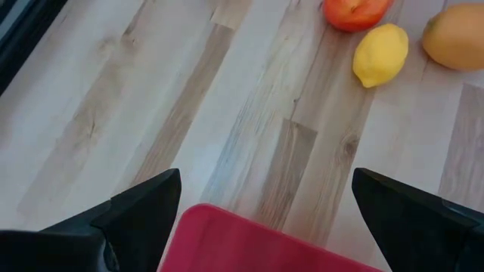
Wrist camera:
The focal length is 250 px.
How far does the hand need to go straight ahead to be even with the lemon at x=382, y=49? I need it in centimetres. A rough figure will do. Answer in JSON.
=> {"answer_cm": 16}
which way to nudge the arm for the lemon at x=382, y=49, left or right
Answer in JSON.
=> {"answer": "right"}
